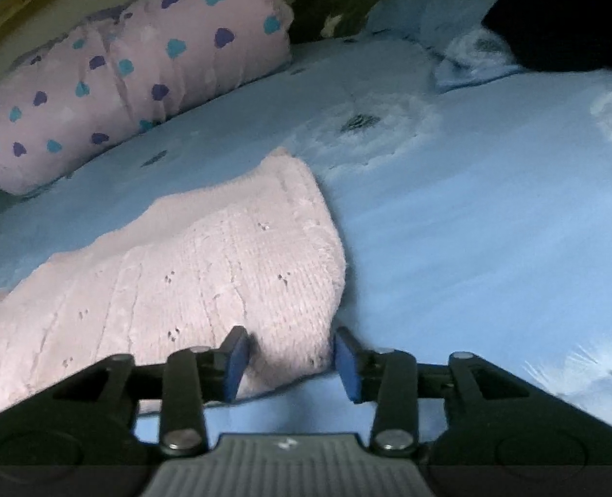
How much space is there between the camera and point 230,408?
0.522 feet

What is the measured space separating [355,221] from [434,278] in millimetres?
78

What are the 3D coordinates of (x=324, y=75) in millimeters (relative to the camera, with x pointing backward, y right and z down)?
(-599, 36, -313)

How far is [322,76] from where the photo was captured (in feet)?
1.965

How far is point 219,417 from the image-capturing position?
15.7 centimetres

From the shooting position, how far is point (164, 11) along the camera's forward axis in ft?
1.975

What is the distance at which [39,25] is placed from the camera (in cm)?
91.3

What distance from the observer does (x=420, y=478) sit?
46mm

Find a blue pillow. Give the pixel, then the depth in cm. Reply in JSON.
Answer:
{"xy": [454, 46], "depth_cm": 41.4}

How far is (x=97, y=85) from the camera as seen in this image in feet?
2.094

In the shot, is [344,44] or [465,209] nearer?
[465,209]

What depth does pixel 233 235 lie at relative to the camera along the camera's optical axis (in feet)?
0.684

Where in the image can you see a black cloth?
(585,40)

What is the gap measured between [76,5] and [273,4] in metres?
0.932

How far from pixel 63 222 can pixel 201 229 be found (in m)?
0.435

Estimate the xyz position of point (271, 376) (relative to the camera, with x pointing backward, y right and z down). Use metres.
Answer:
(-0.143, -0.014, 0.053)

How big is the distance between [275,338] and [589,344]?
0.469 ft

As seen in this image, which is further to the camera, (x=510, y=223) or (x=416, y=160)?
(x=416, y=160)

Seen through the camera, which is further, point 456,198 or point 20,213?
point 20,213
